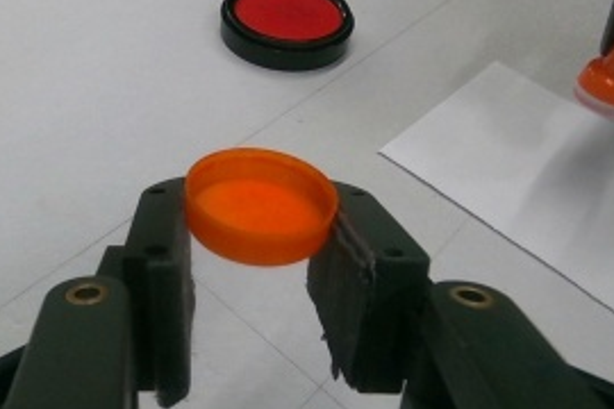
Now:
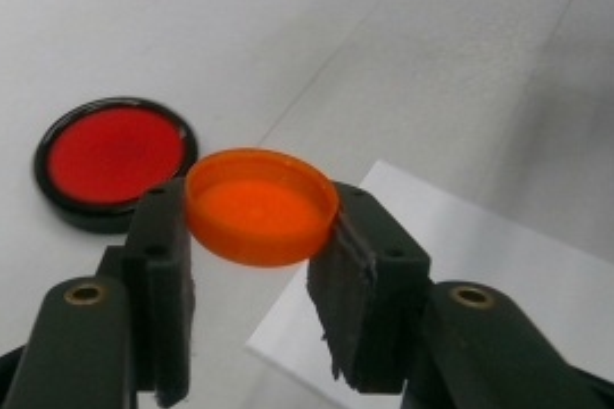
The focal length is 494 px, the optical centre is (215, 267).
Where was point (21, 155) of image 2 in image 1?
[205, 8]
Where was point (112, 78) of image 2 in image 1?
out of view
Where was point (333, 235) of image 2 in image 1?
on the gripper
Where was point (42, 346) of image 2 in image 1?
on the gripper
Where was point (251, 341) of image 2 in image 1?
[383, 149]
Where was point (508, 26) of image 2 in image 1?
out of view
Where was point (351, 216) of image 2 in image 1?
on the gripper
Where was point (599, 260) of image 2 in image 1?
out of view
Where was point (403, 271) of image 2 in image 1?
on the gripper
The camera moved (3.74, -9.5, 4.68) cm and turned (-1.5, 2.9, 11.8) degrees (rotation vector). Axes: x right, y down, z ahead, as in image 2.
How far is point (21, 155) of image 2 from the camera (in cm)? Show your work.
Same point in image 1: (205, 8)
Lens distortion: small
With the camera's turn undone = (205, 8) rotated by (1.5, -2.9, -11.8) degrees = (125, 0)
Shift in y = 0 - 155 = -155 px
Pixels from centre = 0 - 267 = -267 px
Depth = (focal length * move down - pixels from centre * move ahead) / shift = (494 * (-9.5) - (-267) * 4.68) / (-155) = (-4693 - (-1249.56)) / (-155) = -3443.44 / (-155) = 22.2 cm
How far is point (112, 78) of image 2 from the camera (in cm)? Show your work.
Same point in image 1: out of view, so can't triangulate
Depth by eye ~ 24.8 cm
